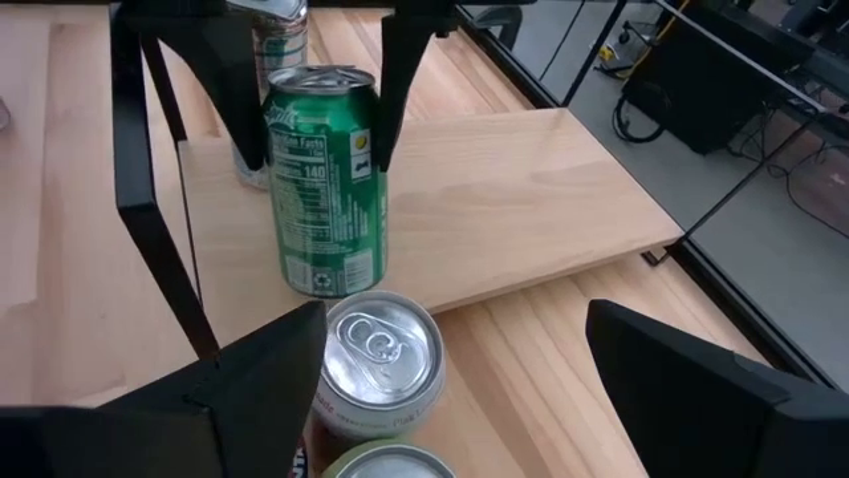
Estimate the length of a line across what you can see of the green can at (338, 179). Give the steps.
Actual size ≈ 6.1 cm
Edges: (269, 185), (385, 176)
Size in the image = √((385 - 269)² + (185 - 176)²) = 116 px
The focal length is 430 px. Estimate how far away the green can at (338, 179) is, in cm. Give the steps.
Distance from the camera = focal length · actual size / size in the image = 430 · 6.1 / 116 = 22.6 cm
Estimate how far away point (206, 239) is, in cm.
29.0
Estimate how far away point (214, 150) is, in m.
0.34
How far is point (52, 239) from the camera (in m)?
0.31
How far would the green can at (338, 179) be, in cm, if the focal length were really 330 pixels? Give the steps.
Distance from the camera = focal length · actual size / size in the image = 330 · 6.1 / 116 = 17.4 cm
